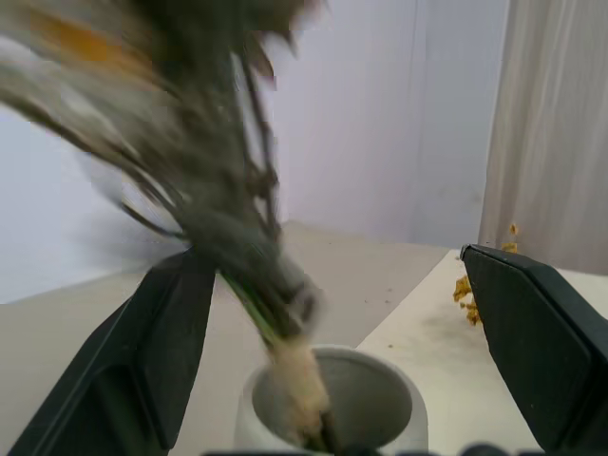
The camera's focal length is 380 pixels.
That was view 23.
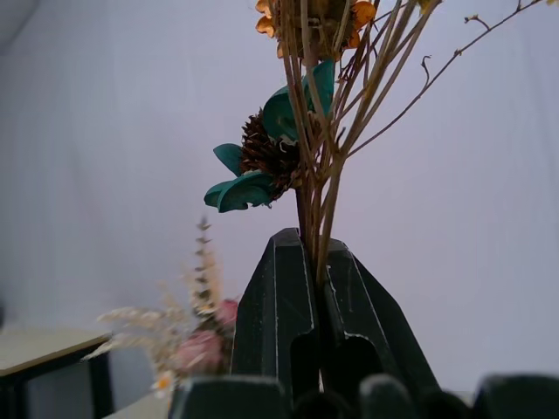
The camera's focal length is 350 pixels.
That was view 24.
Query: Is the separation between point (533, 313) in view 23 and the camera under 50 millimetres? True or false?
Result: false
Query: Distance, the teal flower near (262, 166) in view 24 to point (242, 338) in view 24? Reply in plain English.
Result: My estimate is 46 millimetres.
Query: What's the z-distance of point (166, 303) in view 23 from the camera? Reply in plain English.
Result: I'd estimate 69 millimetres.
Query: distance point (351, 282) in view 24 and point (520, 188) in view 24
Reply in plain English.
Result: roughly 564 millimetres
